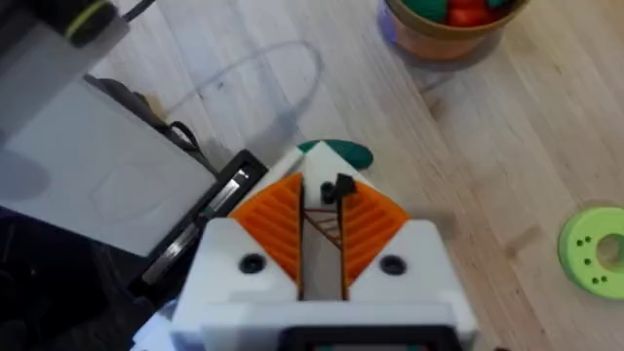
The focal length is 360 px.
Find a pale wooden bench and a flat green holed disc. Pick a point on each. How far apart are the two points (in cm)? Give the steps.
Pale wooden bench: pixel (507, 155), depth ≈ 38.6 cm
Flat green holed disc: pixel (595, 248), depth ≈ 35.2 cm
Offset across the image ≈ 11.5 cm
Depth offset = 38.6 - 35.2 = 3.4 cm
Distance = √(offset across the image² + depth offset²) = √(11.5² + 3.4²) = 12.0 cm
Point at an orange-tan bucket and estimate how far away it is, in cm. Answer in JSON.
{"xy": [448, 36], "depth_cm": 31.8}
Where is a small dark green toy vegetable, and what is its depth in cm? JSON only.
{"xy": [357, 155], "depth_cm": 37.0}
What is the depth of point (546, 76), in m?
0.392
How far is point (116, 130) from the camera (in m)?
0.143
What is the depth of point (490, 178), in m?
0.385
